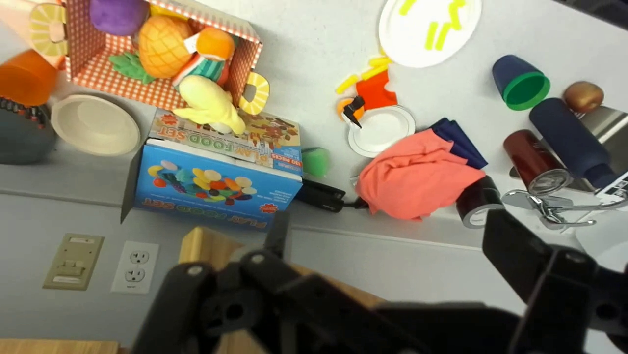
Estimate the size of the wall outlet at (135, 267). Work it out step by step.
Actual size ≈ 10.5 cm
Edges: (129, 293), (142, 243)
Size in the image = √((142 - 129)² + (293 - 243)²) = 52 px
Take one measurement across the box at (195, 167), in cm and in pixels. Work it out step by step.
Actual size ≈ 29.0 cm
Edges: (131, 163), (301, 175)
Size in the image = √((301 - 131)² + (175 - 163)²) = 170 px
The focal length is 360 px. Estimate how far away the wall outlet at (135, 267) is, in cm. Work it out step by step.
Distance from the camera = focal length × actual size / size in the image = 360 × 10.5 / 52 = 72.7 cm
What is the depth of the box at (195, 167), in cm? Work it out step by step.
Distance from the camera = focal length × actual size / size in the image = 360 × 29.0 / 170 = 61.4 cm
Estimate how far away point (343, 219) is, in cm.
99.1
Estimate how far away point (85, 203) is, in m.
0.78
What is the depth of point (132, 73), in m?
0.59
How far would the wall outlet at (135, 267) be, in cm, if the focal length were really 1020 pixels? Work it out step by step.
Distance from the camera = focal length × actual size / size in the image = 1020 × 10.5 / 52 = 206.0 cm
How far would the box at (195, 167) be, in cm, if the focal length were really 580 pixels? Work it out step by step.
Distance from the camera = focal length × actual size / size in the image = 580 × 29.0 / 170 = 98.9 cm
